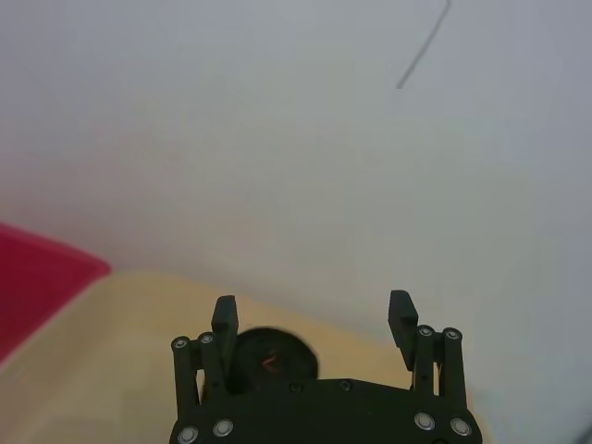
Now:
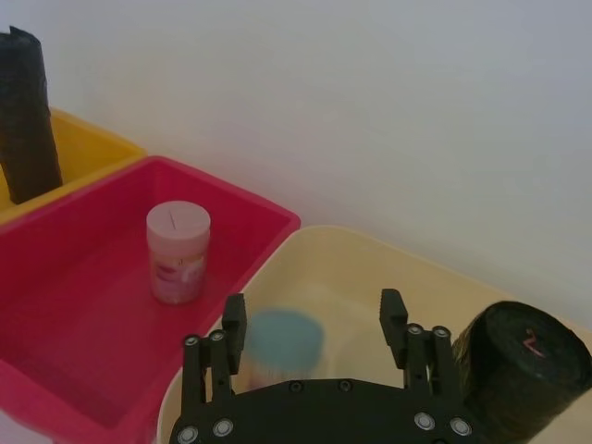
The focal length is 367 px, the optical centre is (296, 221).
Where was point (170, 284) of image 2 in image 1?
out of view
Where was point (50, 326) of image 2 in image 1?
out of view
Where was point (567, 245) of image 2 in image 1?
[362, 279]
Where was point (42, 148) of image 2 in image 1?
out of view
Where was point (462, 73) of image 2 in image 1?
[263, 137]
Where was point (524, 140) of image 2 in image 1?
[317, 193]
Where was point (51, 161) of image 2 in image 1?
out of view
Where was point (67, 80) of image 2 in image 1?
out of view
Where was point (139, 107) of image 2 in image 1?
out of view
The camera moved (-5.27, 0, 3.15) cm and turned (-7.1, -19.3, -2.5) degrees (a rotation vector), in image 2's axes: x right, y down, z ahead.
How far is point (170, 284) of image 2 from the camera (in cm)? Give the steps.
Same point in image 1: out of view, so can't triangulate
Depth by eye ≈ 30.6 cm
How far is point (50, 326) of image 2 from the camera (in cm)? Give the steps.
Same point in image 1: out of view, so can't triangulate
Depth by eye ≈ 28.2 cm
